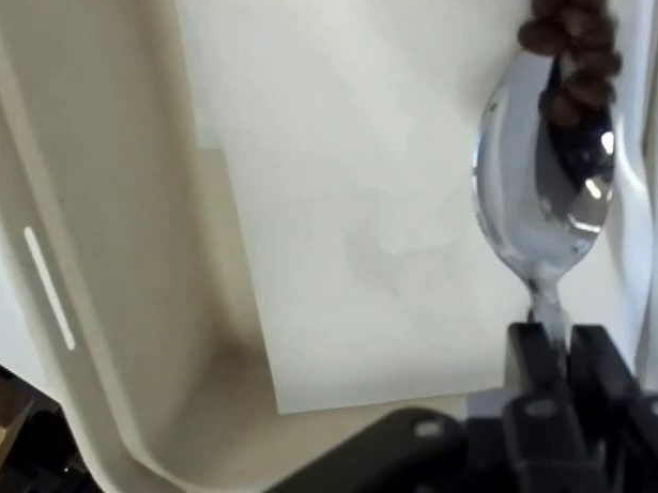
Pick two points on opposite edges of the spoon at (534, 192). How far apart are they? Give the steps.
Real size ≈ 3.1 cm
Opposite edges: (475, 183), (608, 205)
Size in the image = sqrt((608 - 475)^2 + (205 - 183)^2) = 135 px
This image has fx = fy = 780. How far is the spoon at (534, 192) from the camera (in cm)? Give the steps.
Depth = focal length * real size / size in the image = 780 * 3.1 / 135 = 17.9 cm
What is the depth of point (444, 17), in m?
0.181
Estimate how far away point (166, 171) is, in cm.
20.8
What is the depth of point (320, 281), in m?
0.226
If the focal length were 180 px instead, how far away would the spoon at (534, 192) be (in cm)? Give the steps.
Depth = focal length * real size / size in the image = 180 * 3.1 / 135 = 4.1 cm
